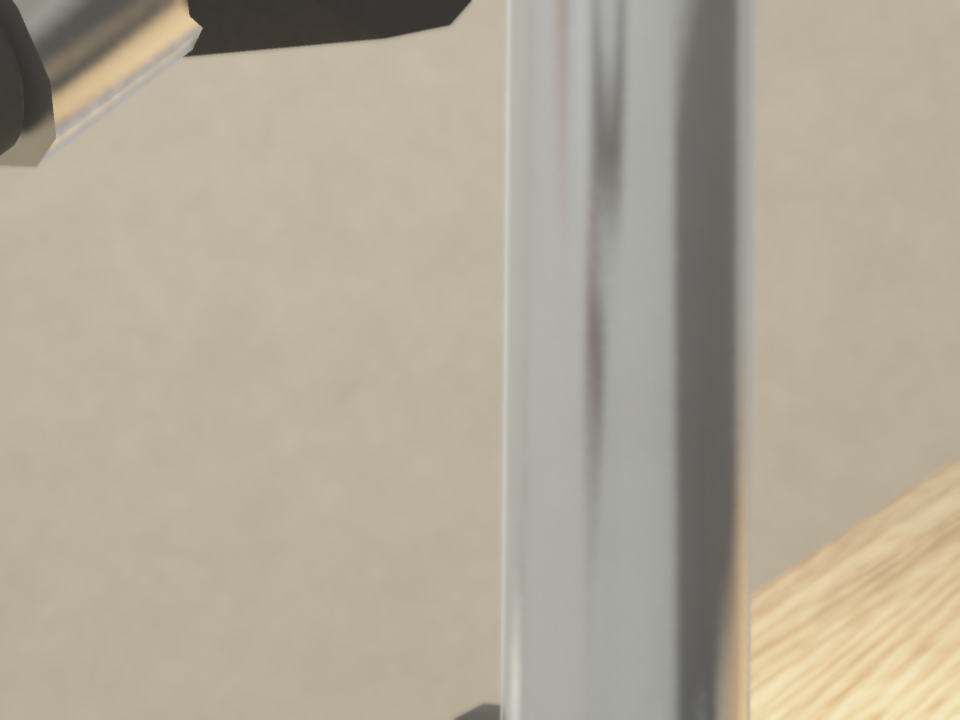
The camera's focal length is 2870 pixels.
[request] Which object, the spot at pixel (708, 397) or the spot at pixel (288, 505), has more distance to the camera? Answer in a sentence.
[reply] Seen from the camera, of the spot at pixel (708, 397) and the spot at pixel (288, 505) the further one is the spot at pixel (288, 505).
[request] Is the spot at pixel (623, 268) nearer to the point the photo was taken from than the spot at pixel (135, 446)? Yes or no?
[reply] yes
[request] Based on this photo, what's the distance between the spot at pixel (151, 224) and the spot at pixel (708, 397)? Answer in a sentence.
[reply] The distance of the spot at pixel (151, 224) from the spot at pixel (708, 397) is about 2.15 metres.
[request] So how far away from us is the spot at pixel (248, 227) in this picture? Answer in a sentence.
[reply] Measured from the camera, the spot at pixel (248, 227) is 2.90 metres away.
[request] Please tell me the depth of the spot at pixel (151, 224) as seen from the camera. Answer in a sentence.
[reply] From the lens, the spot at pixel (151, 224) is about 2.89 metres away.
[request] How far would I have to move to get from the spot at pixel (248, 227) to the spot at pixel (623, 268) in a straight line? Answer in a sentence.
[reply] In the real scene, the spot at pixel (248, 227) and the spot at pixel (623, 268) are separated by 2.14 metres, point to point.
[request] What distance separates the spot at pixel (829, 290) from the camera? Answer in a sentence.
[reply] The camera sees the spot at pixel (829, 290) at a depth of 3.00 metres.
